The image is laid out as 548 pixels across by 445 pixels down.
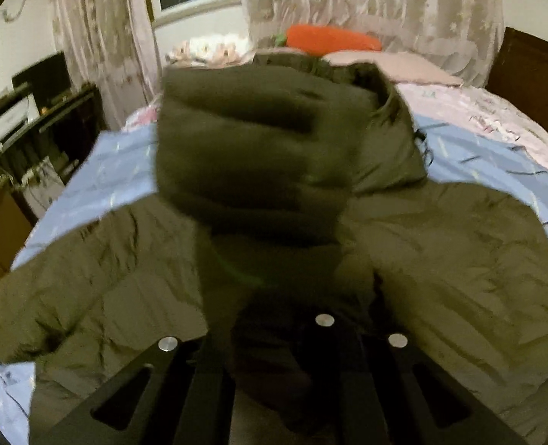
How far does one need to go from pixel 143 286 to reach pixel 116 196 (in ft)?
0.826

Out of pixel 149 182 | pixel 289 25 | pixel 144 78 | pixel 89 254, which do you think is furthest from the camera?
pixel 144 78

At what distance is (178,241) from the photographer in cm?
24.6

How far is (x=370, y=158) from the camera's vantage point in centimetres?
25.1

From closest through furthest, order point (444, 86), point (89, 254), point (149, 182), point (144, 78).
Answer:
1. point (89, 254)
2. point (149, 182)
3. point (444, 86)
4. point (144, 78)

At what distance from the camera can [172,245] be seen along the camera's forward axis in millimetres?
243

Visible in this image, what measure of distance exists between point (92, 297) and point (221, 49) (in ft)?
3.142

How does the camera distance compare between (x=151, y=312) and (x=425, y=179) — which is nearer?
(x=151, y=312)

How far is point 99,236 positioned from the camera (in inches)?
9.76

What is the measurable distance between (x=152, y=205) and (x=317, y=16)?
1240mm

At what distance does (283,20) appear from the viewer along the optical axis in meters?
0.873

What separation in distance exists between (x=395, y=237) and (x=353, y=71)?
318 millimetres

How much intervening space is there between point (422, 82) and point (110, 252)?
1.154m

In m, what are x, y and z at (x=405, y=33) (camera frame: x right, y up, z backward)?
(0.706, 1.028, -0.821)

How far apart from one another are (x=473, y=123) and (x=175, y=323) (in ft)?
2.772

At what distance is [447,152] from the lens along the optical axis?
0.354 metres

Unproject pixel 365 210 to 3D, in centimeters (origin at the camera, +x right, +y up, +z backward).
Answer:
(10.3, 1.4, -25.1)

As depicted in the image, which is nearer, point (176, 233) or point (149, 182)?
point (176, 233)

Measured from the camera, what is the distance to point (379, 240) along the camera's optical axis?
22.2 centimetres

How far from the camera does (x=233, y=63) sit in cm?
78.8

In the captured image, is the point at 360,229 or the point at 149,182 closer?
the point at 360,229

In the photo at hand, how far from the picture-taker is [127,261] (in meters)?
0.227

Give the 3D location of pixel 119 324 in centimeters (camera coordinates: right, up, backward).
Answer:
(-15.1, -10.0, -17.8)
